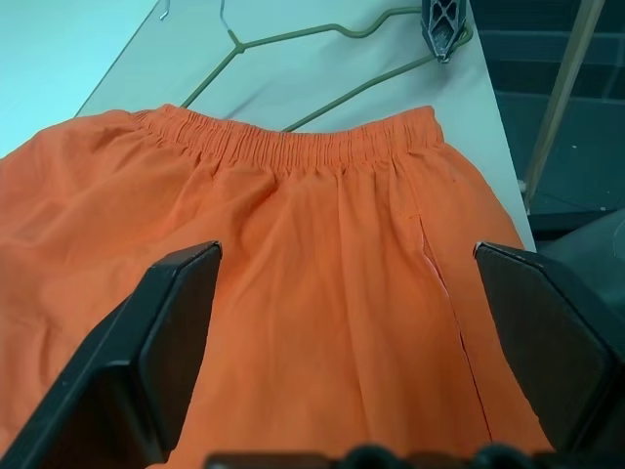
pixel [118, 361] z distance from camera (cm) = 5.9
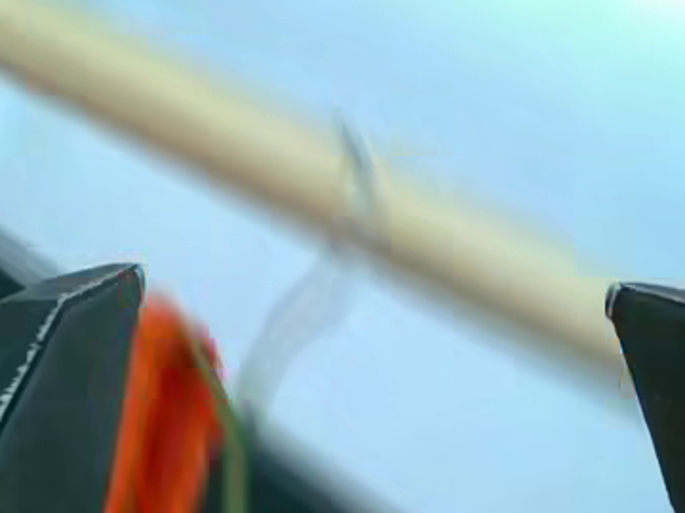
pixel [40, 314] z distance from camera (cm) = 7.6
